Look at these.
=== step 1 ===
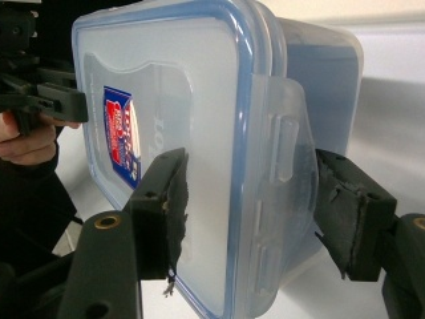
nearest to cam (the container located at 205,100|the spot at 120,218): spot at 120,218
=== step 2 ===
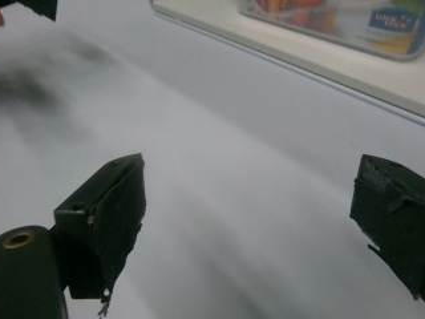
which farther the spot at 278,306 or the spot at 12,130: spot at 12,130
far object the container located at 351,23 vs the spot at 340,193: container located at 351,23
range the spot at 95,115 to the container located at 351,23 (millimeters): 233
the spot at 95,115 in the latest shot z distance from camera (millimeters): 252
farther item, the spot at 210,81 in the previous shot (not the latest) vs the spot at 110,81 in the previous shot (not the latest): spot at 110,81 in the previous shot (not the latest)
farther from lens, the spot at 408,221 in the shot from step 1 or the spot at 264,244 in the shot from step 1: spot at 264,244 in the shot from step 1
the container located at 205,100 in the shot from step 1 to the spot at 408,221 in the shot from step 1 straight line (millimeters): 64
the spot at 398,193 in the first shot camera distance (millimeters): 151
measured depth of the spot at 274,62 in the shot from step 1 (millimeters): 76
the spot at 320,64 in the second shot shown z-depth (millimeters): 233
